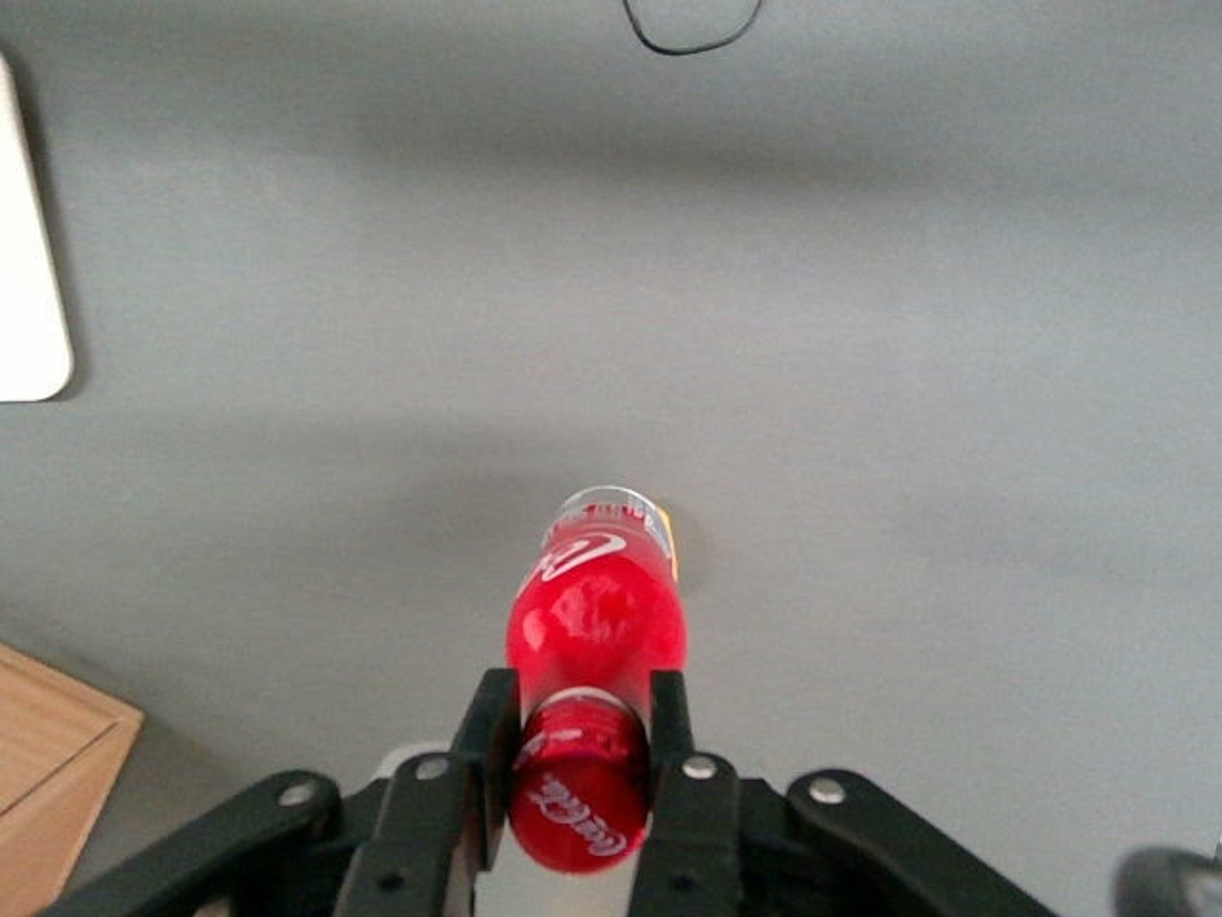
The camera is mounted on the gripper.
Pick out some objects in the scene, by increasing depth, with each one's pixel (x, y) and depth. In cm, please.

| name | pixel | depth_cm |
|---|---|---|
| white plastic board | [35, 346] | 56.3 |
| wooden box | [65, 744] | 58.7 |

